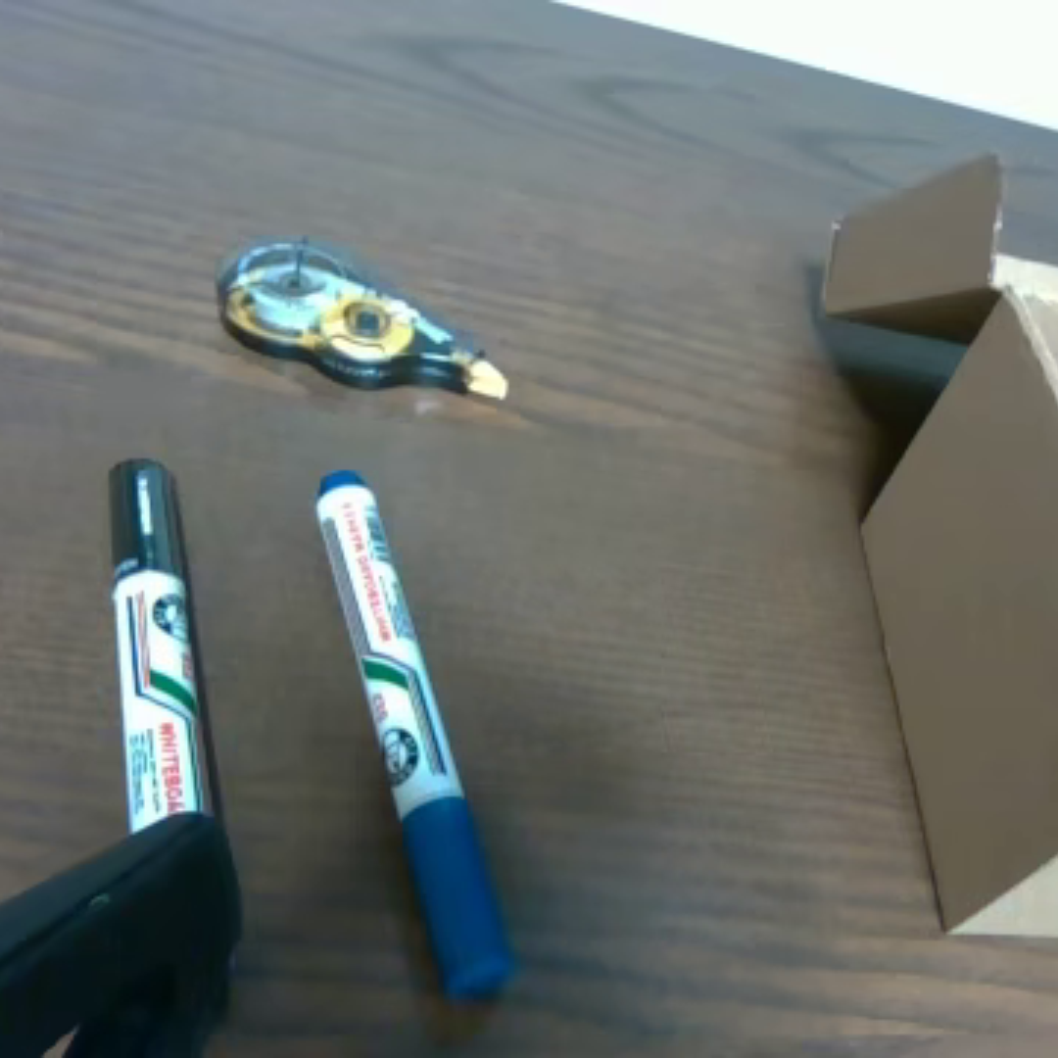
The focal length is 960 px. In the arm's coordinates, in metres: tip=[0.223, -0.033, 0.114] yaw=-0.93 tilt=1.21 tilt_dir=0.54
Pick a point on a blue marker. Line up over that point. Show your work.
Blue marker: pixel (430, 794)
Spot straight below the gripper: below the image
Offset right in the image ≈ -0.023 m
Offset up in the image ≈ 0.057 m
Image right, in the arm's axes = (cos(yaw), sin(yaw)) = (cos(-0.93), sin(-0.93)) = (0.598, -0.802)
Image up, in the arm's axes = (-sin(yaw), cos(yaw)) = (0.802, 0.598)
Move = offset right × image right + offset up × image up = -0.023 × (0.598, -0.802) + 0.057 × (0.802, 0.598) = (0.032, 0.053) m
New position = tip + move = (0.223, -0.033) + (0.032, 0.053) = (0.255, 0.020) m
Length of the move = √(0.032² + 0.053²) = 0.062 m
Already lined up (within 0.02 m)? 0.062 ≥ 0.02, so no
